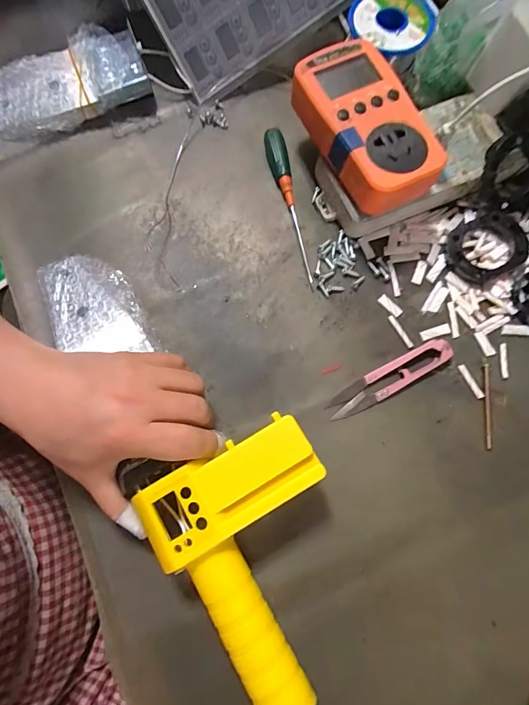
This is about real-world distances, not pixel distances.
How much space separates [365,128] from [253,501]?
0.26 meters

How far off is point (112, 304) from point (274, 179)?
17.5 cm

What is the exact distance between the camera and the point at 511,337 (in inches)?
12.65

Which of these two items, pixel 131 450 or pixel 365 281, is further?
pixel 365 281

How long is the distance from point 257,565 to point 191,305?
0.20 meters

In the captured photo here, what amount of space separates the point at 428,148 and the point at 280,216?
4.57 inches

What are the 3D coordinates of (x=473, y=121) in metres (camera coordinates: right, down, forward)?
(0.167, -0.187, 0.330)

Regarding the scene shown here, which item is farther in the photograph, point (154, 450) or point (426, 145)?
point (426, 145)

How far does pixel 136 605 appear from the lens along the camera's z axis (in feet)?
0.86

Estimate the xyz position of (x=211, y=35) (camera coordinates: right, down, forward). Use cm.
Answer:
(-4.6, -27.1, 33.4)

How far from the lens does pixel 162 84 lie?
353mm

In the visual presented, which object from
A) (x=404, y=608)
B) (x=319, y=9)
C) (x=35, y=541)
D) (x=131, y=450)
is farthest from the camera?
(x=319, y=9)

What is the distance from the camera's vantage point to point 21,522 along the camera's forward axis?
29.9cm

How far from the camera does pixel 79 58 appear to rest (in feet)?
1.10

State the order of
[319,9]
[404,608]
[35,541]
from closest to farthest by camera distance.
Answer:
[404,608] → [35,541] → [319,9]

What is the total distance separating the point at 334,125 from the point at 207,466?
25.0 centimetres

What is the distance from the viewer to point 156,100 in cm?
35.7

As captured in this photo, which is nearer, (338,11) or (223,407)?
(223,407)

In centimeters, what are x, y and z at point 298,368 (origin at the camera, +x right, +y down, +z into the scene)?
(2.6, 1.2, 30.8)

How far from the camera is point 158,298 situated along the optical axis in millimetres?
314

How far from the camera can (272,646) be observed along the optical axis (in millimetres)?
226

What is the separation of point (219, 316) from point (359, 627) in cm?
23.7

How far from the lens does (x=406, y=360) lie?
0.31 metres
